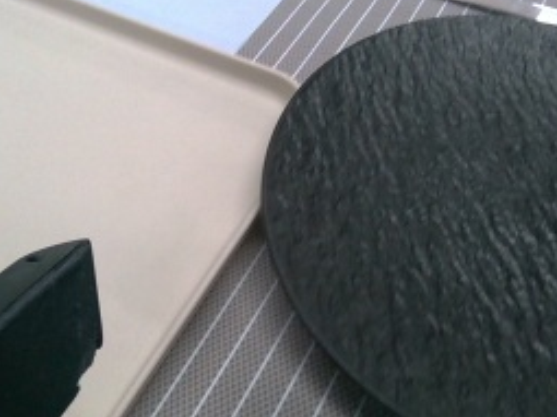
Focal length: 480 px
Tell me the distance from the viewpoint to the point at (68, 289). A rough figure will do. 81 mm
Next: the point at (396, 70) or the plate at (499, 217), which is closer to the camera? the plate at (499, 217)
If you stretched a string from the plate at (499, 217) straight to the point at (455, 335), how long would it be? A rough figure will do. 58 mm
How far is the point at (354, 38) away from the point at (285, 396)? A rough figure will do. 198 mm
